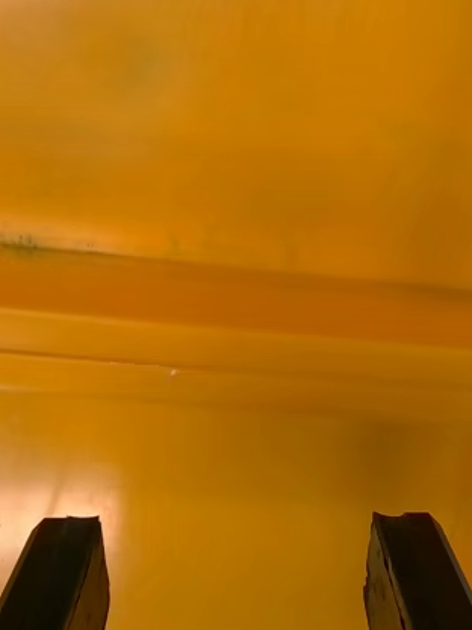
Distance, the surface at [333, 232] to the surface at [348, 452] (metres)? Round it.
I'd say 0.11 m.

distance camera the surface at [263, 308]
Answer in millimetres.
Maybe 228 mm.

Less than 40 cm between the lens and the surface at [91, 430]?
Yes.

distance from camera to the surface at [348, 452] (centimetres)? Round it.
The camera is 30 cm from the surface at [348, 452].

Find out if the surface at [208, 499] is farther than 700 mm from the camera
No.

